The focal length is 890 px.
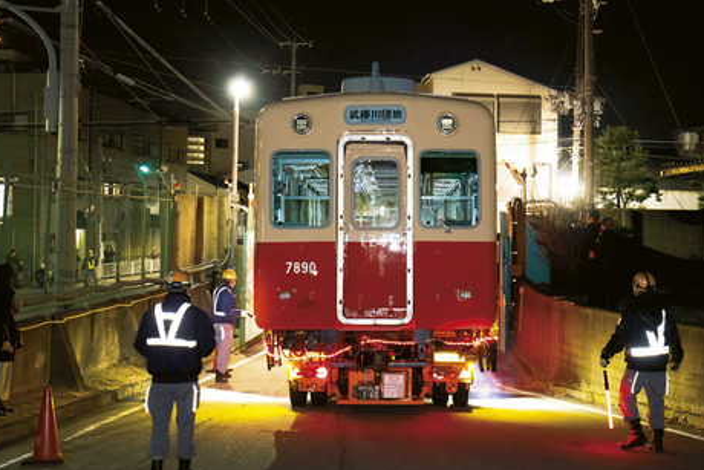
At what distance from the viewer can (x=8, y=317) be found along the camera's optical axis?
32.7ft

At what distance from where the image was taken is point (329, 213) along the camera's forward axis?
386 inches

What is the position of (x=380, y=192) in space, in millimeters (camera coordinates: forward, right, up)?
(9910, 316, 477)

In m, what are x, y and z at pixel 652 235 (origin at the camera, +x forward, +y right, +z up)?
(32.47, 11.13, -0.01)

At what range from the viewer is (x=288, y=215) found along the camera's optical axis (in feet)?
32.5

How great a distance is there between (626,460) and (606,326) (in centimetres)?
423

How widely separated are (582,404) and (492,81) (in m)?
37.7

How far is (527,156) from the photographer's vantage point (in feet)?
151

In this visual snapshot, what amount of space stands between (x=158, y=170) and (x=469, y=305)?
11.4 metres

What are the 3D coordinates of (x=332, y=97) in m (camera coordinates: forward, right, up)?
(9.79, -0.21, 1.51)

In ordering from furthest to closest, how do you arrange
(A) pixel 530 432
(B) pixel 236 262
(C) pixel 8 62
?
1. (C) pixel 8 62
2. (B) pixel 236 262
3. (A) pixel 530 432

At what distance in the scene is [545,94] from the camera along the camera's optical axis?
4686 centimetres

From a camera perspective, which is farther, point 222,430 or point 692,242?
point 692,242

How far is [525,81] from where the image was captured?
4721cm

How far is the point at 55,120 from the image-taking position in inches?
592

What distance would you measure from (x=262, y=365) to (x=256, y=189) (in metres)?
6.66

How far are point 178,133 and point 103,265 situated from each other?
3888 cm

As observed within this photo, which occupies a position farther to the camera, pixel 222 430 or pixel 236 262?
pixel 236 262

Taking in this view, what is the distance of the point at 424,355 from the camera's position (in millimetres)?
10012

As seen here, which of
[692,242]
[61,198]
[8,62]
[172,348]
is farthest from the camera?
[8,62]

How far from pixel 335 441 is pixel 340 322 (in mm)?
1454

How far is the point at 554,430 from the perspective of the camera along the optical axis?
9253 millimetres

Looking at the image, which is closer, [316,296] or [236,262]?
[316,296]
